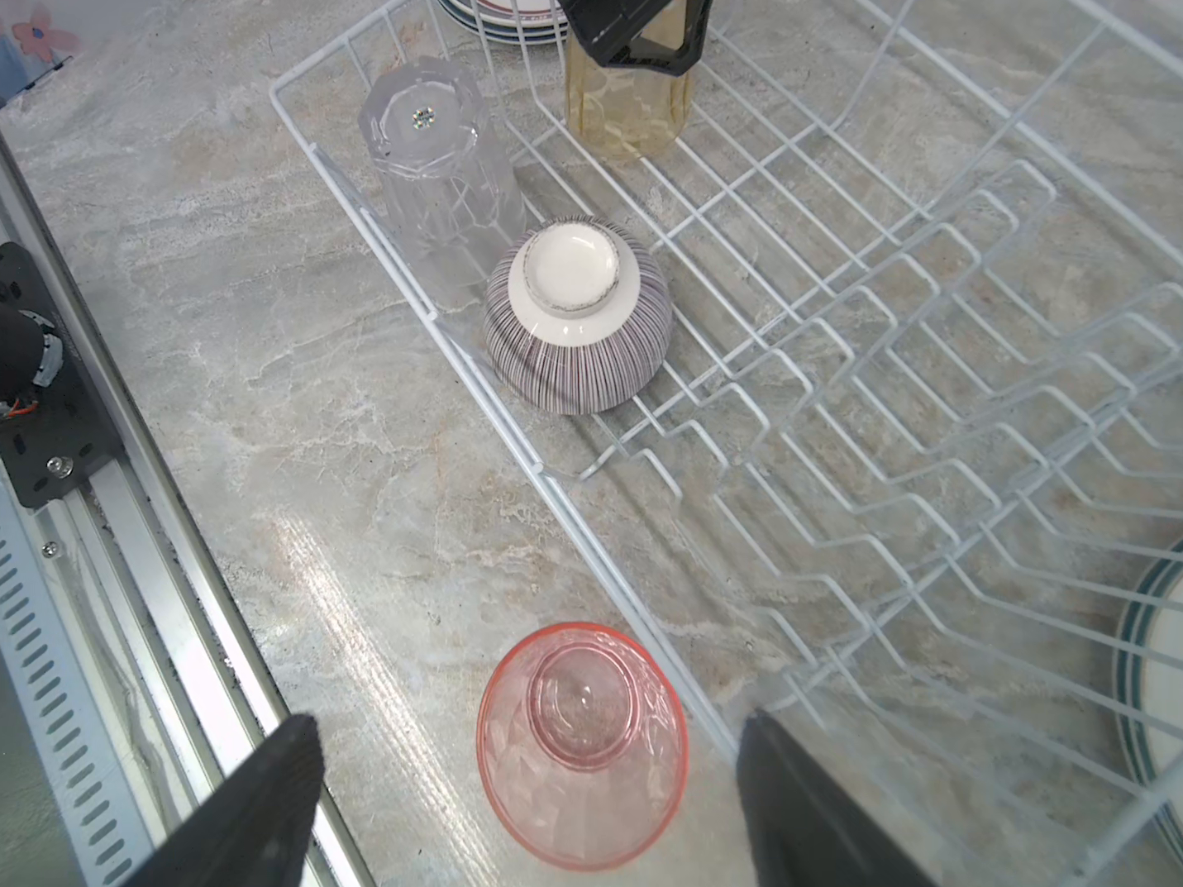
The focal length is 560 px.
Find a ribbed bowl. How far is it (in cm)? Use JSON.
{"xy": [584, 379], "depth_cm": 29.5}
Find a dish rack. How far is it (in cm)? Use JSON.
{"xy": [1009, 255], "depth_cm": 34.4}
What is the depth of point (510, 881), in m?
0.287
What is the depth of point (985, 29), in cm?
38.7
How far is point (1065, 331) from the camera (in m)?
0.327
